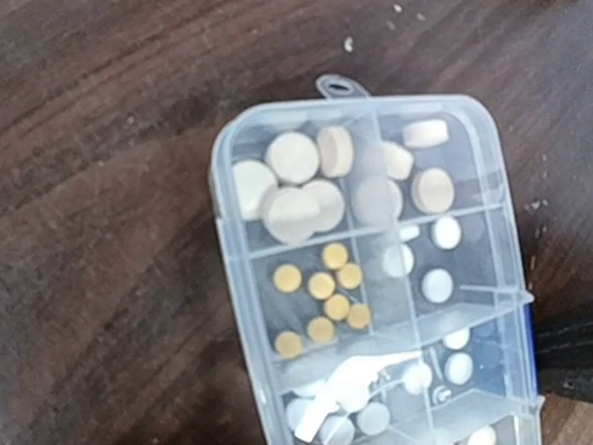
How far do you reckon the spot at column 524, row 309 is from the spot at column 25, row 276 in millimetres? Answer: 111 millimetres
Where along the depth axis is the spot at column 149, row 319, counting from the camera in millimetres? Answer: 94 millimetres
Please give distance of the spot at column 285, row 266 from the spot at column 149, row 319. Answer in millimetres. Answer: 30 millimetres
The spot at column 285, row 266 is how far from the camera in millimetres? Answer: 100 millimetres
Estimate how far from the lens the spot at column 411, row 322 is. Answer in millimetres. Answer: 103 millimetres
Who's closer to the camera, the spot at column 25, row 276 or the spot at column 443, row 375? Answer: The spot at column 25, row 276
What's the z-distance of the spot at column 524, row 309 from the camera in millimetres? Answer: 105 millimetres
